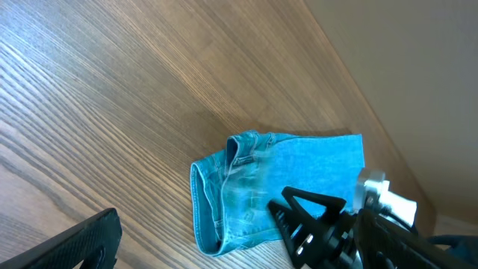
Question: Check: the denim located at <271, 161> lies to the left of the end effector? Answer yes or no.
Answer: no

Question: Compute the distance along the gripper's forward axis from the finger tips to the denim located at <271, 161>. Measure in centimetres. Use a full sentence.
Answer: The approach-axis offset between the TCP and the denim located at <271, 161> is 33.2 centimetres.

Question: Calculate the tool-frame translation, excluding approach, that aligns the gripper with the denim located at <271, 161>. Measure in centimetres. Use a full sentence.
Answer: The gripper should go 6.2 centimetres to the right and 18.1 centimetres down.

